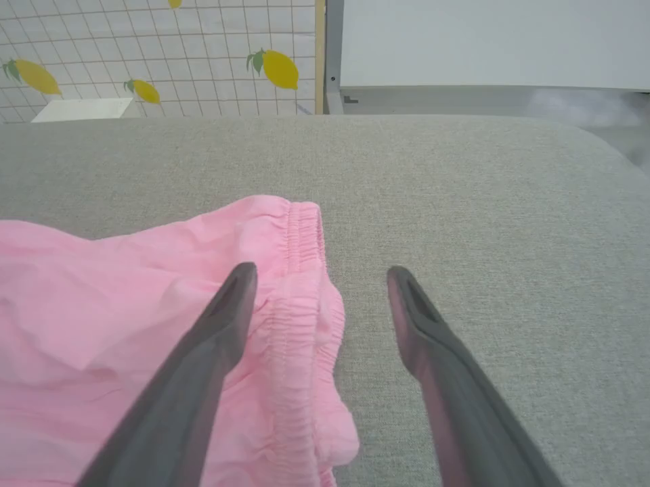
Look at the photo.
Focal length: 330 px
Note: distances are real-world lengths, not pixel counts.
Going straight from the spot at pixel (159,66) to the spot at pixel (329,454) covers 0.882 m.
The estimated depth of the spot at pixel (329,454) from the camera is 0.116 m.
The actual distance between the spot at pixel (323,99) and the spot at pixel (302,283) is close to 0.832 m.
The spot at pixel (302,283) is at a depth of 0.141 m.
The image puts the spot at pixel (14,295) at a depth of 0.146 m.
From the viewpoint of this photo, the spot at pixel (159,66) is 0.747 m away.
